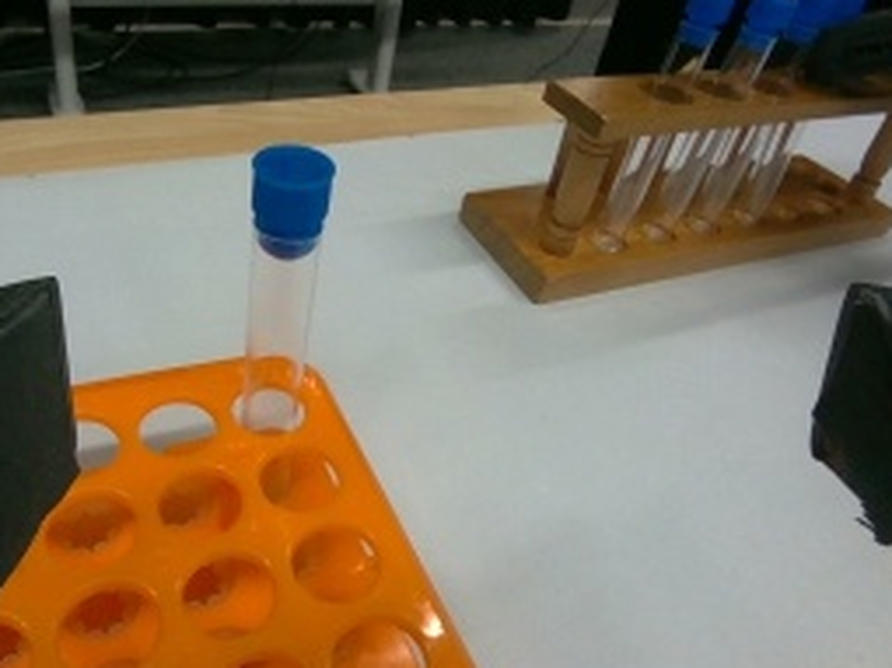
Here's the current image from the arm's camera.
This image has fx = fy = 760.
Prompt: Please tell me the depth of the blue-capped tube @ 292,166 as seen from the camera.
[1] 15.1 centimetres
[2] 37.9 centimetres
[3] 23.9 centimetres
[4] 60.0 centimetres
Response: [1] 15.1 centimetres

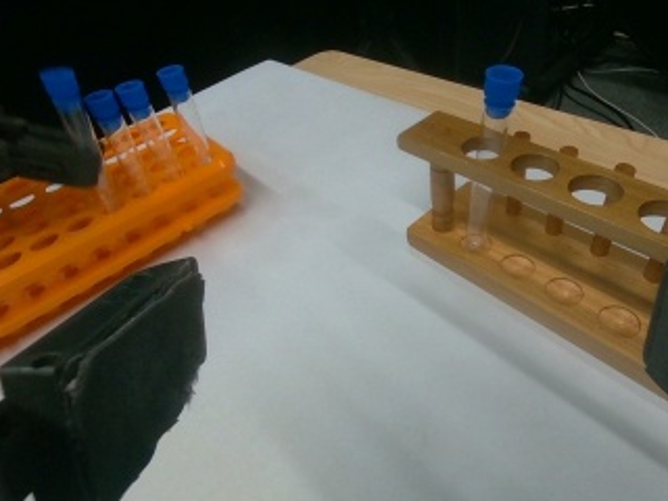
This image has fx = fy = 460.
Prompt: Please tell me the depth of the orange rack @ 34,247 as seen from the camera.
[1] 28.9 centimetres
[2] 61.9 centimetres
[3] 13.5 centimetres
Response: [1] 28.9 centimetres

